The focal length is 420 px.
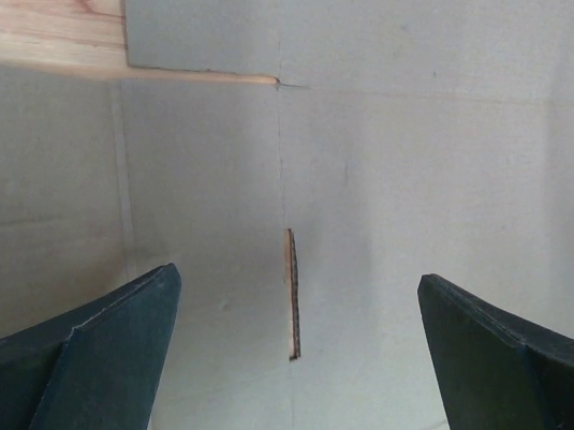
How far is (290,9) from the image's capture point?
17.3cm

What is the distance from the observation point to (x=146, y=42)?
150 millimetres

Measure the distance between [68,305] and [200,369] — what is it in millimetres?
56

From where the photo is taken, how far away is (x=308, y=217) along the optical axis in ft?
0.60

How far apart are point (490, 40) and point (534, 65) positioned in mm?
40

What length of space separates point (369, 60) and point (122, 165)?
117 mm

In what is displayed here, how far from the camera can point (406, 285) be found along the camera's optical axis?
212 millimetres

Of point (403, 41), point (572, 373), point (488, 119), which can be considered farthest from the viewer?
point (488, 119)

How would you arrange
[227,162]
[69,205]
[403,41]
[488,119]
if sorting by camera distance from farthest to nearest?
[488,119], [403,41], [227,162], [69,205]

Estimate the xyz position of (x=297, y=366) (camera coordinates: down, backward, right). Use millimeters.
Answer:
(68, -188, 5)

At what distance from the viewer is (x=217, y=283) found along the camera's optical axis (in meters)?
0.17

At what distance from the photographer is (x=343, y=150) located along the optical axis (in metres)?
0.19

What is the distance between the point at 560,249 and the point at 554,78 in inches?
4.29

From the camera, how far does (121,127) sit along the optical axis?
0.489 ft

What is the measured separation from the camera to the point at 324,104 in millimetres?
183

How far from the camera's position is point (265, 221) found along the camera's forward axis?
0.17 m

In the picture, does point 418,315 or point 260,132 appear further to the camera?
point 418,315

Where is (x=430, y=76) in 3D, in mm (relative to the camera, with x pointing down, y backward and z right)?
(-69, -208, 72)

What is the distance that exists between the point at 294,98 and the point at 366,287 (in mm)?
94

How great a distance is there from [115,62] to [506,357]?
14.7 cm

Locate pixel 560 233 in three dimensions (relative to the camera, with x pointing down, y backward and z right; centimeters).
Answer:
(1.2, -26.7, 18.0)

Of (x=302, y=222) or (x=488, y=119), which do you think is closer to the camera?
(x=302, y=222)

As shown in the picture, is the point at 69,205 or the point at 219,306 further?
the point at 219,306
